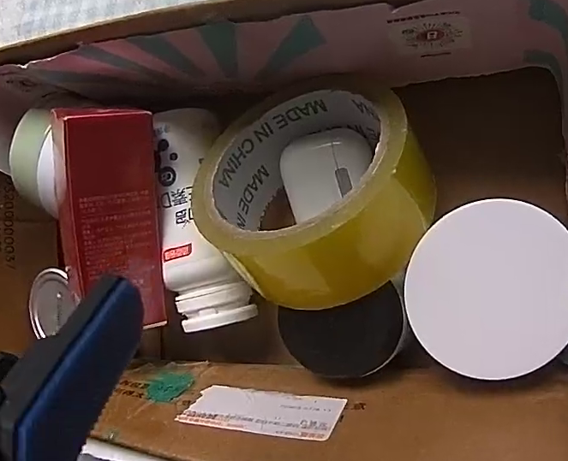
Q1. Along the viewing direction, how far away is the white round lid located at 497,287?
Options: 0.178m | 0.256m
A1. 0.178m

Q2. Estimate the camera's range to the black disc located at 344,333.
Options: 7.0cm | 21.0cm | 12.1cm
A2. 21.0cm

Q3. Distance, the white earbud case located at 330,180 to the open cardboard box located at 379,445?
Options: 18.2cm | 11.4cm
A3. 11.4cm

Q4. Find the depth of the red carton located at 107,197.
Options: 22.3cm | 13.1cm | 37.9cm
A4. 22.3cm

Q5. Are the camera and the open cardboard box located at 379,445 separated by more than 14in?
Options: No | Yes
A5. No

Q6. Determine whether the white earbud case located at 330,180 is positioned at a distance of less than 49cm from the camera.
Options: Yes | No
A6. Yes

